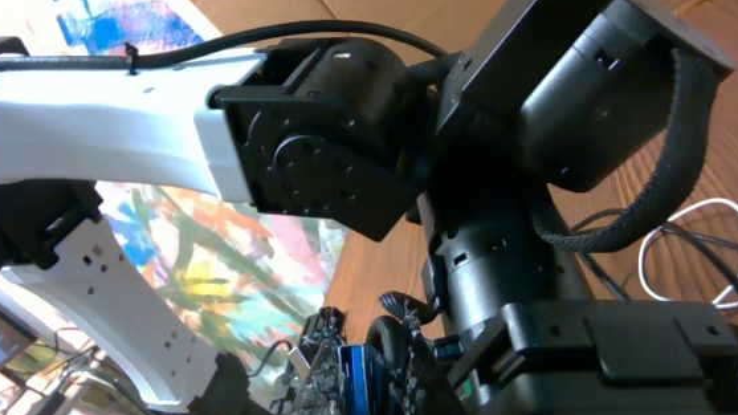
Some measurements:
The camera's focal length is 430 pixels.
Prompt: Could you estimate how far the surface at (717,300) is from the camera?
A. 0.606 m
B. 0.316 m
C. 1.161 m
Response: B. 0.316 m

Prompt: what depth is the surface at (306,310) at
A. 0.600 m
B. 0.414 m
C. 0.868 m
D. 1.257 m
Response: D. 1.257 m

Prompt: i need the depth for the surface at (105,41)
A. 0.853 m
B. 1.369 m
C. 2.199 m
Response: A. 0.853 m

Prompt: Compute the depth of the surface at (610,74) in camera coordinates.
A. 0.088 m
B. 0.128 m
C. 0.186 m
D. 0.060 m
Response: B. 0.128 m

